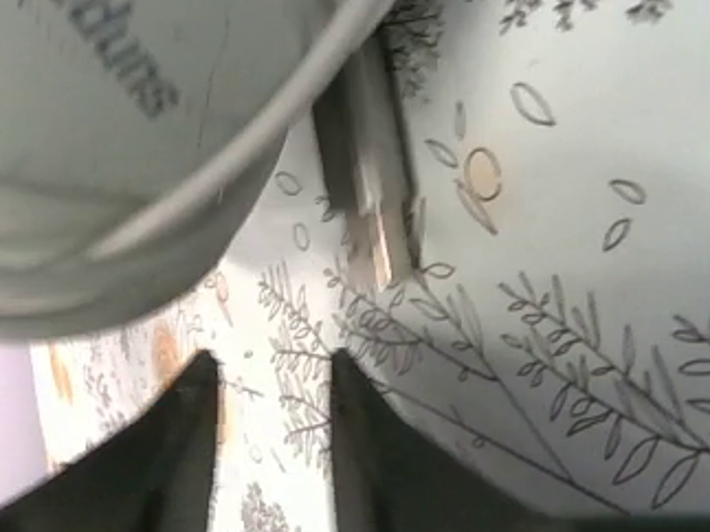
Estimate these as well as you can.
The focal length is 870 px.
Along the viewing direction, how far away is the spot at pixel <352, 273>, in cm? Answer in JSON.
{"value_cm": 15.9}
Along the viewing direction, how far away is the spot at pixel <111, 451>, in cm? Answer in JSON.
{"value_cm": 9.5}
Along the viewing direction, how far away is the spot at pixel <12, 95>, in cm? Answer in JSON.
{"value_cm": 8.6}
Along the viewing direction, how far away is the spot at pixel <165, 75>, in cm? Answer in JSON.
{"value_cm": 9.4}
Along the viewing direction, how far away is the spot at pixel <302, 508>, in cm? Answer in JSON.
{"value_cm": 20.2}
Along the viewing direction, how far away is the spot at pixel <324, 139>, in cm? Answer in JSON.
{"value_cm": 14.3}
